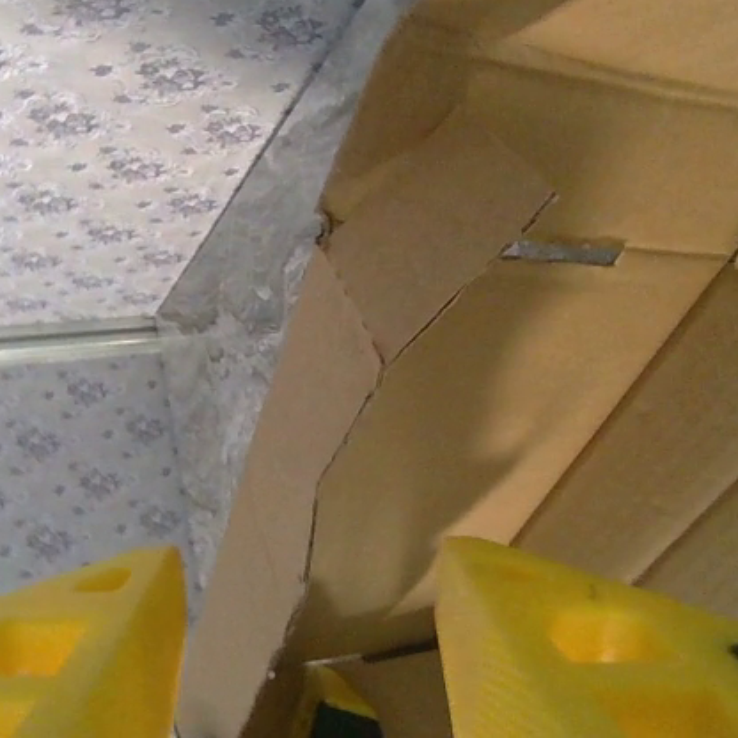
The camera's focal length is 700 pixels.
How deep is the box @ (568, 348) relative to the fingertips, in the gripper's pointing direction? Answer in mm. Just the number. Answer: 150
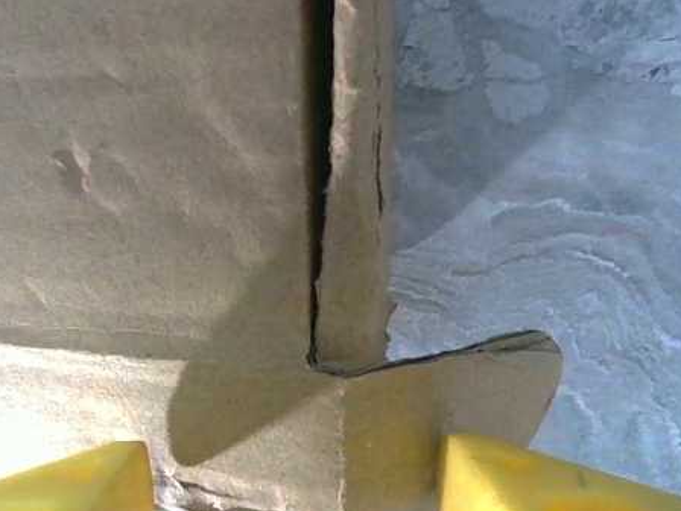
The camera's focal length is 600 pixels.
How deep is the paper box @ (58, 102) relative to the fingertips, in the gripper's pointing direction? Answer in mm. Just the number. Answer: 18
